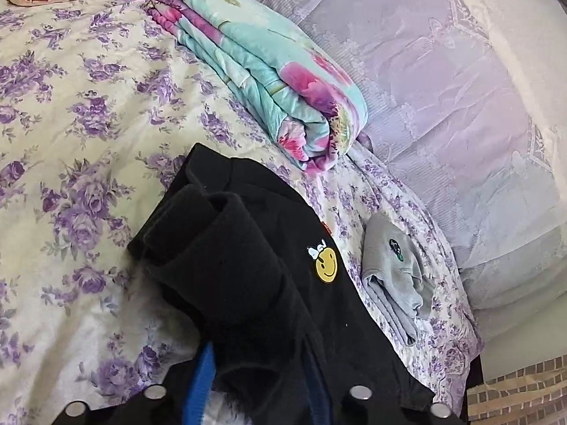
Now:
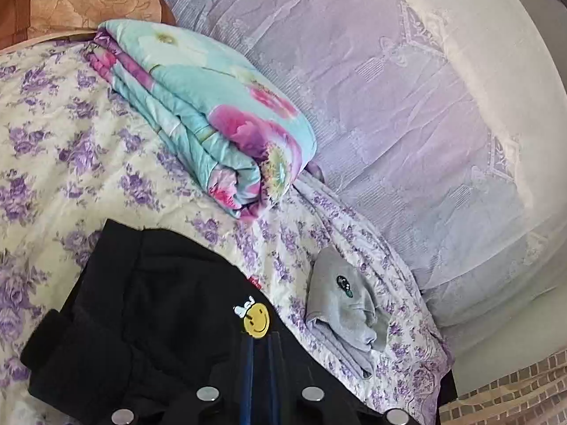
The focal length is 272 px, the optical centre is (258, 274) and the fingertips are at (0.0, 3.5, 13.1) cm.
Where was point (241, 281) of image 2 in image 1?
[316, 223]
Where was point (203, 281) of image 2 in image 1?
[282, 218]
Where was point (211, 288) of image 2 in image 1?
[288, 226]
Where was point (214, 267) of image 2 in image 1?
[293, 205]
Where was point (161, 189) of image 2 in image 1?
[236, 131]
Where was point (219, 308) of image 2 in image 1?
[296, 246]
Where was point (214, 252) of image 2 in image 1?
[295, 191]
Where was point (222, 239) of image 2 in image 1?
[293, 184]
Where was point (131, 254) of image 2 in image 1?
[223, 177]
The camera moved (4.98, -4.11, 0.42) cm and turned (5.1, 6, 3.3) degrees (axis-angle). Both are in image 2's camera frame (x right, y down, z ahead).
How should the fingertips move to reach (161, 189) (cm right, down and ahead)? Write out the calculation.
In image 1: (236, 131)
Lens distortion: too large to triangulate
Estimated depth ≈ 30.1 cm
Right of the camera ≈ -11.6 cm
Down from the camera ≈ -10.2 cm
Offset = (right, down, depth) − fingertips = (-11.6, -10.2, 30.1) − (0.0, 3.5, 13.1) = (-11.6, -13.7, 17.0) cm
Between the fingers? no
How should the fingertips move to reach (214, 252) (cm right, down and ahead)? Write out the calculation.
In image 1: (295, 191)
Lens distortion: small
Without the rotation = (295, 191) rotated by (-5.1, -6, -3.3) degrees = (262, 216)
Shift in x = 262 − 214 = 48 px
Pixels from centre = 262 − 258 = 4 px
Depth = (focal length × move right − pixels from centre × move ahead) ÷ shift = (272 × 4.98 − 4 × 0.42) ÷ 48 = (1354.56 − 1.68) ÷ 48 = 1352.88 ÷ 48 = 28.2 cm
Right of the camera = (x − centre x) × depth ÷ focal length = (214 − 258) × 28.2 ÷ 272 = -4.6 cm
Down from the camera = (y − centre y) × depth ÷ focal length = (252 − 274) × 28.2 ÷ 272 = -2.3 cm
Offset = (right, down, depth) − fingertips = (-4.6, -2.3, 28.2) − (0.0, 3.5, 13.1) = (-4.6, -5.8, 15.1) cm
Between the fingers? no
